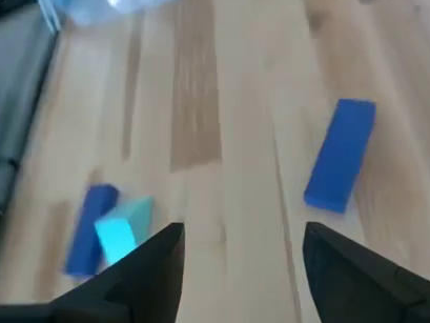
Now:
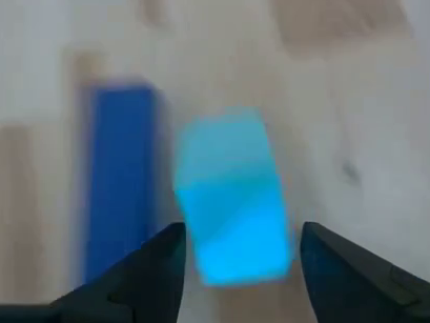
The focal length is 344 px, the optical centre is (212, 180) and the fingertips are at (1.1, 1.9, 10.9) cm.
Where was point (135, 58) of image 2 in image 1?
[113, 174]
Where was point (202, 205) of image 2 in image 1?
[106, 235]
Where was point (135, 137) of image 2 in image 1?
[99, 208]
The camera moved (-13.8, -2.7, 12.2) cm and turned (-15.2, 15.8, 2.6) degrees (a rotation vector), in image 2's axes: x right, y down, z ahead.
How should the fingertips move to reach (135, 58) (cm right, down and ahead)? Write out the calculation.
In image 1: (113, 174)
Lens distortion: small
With the camera's turn undone = (113, 174) rotated by (15.2, -15.8, -2.6) degrees = (-12, 80)
Shift in x = -12 − 135 = -147 px
Pixels from centre = -12 − 212 = -224 px
Depth = (focal length × move right − pixels from centre × move ahead) ÷ shift = (344 × (-13.8) − (-224) × 12.2) ÷ (-147) = (-4747.2 − (-2732.8)) ÷ (-147) = -2014.4 ÷ (-147) = 13.7 cm
Right of the camera = (x − centre x) × depth ÷ focal length = (135 − 212) × 13.7 ÷ 344 = -3.1 cm
Down from the camera = (y − centre y) × depth ÷ focal length = (58 − 180) × 13.7 ÷ 344 = -4.9 cm
Offset = (right, down, depth) − fingertips = (-3.1, -4.9, 13.7) − (1.1, 1.9, 10.9) = (-4.2, -6.8, 2.8) cm
Is that point where the fingertips would close? no
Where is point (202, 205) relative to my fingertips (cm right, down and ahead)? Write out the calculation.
In image 1: (106, 235)
Lens distortion: small
With the camera's turn undone = (106, 235) rotated by (15.2, -15.8, -2.6) degrees = (-9, 151)
Shift in x = -9 − 202 = -211 px
Pixels from centre = -9 − 212 = -221 px
Depth = (focal length × move right − pixels from centre × move ahead) ÷ shift = (344 × (-13.8) − (-221) × 12.2) ÷ (-211) = (-4747.2 − (-2696.2)) ÷ (-211) = -2051 ÷ (-211) = 9.7 cm
Right of the camera = (x − centre x) × depth ÷ focal length = (202 − 212) × 9.7 ÷ 344 = -0.3 cm
Down from the camera = (y − centre y) × depth ÷ focal length = (205 − 180) × 9.7 ÷ 344 = 0.7 cm
Offset = (right, down, depth) − fingertips = (-0.3, 0.7, 9.7) − (1.1, 1.9, 10.9) = (-1.4, -1.2, -1.2) cm
Is that point where the fingertips would close? maybe
